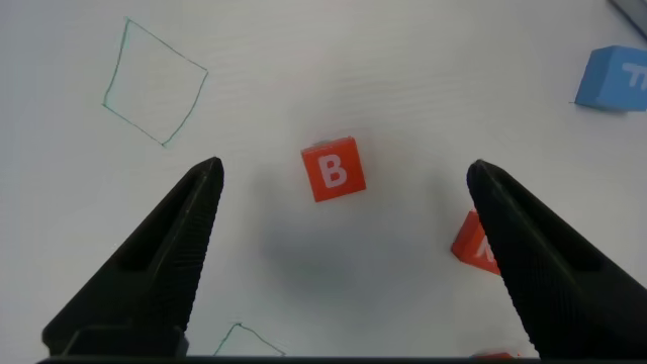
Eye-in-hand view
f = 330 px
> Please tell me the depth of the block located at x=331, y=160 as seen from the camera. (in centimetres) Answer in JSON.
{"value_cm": 17.4}
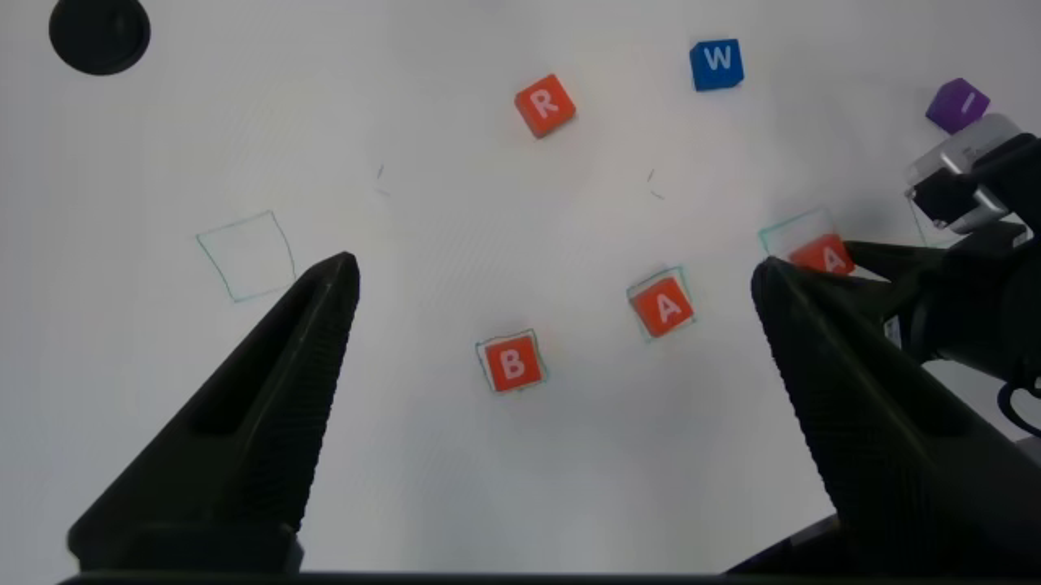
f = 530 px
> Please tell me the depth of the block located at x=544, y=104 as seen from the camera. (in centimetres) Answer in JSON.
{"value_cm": 34.1}
